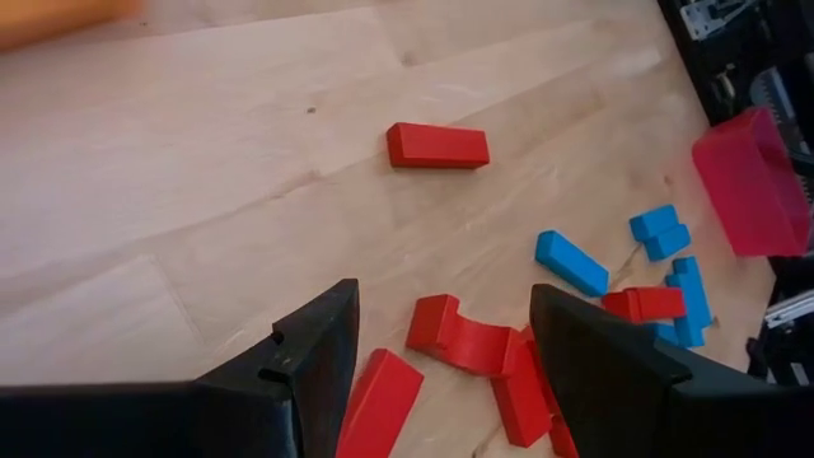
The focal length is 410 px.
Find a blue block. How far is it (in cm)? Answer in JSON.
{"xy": [557, 253], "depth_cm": 31.9}
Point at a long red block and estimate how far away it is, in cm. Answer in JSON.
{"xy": [473, 345], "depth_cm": 25.0}
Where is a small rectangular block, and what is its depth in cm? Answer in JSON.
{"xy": [670, 241], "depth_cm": 43.2}
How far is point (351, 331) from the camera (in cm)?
9.3
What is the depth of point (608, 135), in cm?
43.5
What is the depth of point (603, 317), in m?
0.083
